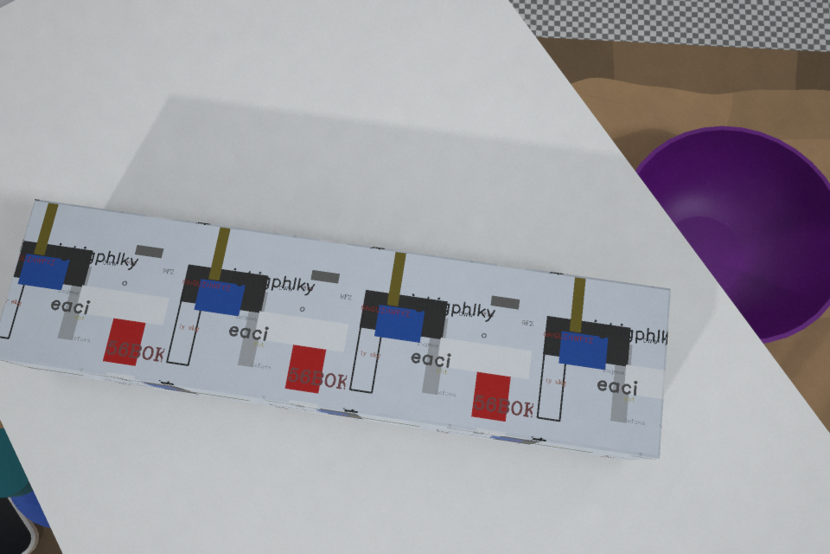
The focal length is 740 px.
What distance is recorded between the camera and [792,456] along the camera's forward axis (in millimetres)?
235

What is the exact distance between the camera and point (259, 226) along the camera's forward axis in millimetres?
256

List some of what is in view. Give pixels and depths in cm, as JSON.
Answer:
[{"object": "box", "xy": [341, 330], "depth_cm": 20.9}]

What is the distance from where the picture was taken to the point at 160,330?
210 mm

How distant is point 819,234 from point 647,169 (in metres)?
0.127

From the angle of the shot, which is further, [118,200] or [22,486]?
[22,486]

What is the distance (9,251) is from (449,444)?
0.163m

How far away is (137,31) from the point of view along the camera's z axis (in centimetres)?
27.5

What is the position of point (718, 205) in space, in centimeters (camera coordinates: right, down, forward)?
(22.9, -5.4, 56.2)

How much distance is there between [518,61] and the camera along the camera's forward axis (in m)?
0.271

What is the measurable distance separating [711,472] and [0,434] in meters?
0.294

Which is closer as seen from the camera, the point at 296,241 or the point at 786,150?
the point at 296,241

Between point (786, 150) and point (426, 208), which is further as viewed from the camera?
point (786, 150)

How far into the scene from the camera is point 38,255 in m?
0.216

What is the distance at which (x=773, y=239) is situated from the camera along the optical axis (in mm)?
548

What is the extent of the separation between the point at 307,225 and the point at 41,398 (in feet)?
0.338

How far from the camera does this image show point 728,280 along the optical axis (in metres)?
0.550

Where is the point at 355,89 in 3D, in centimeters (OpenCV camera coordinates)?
(-2.1, -6.8, 26.9)
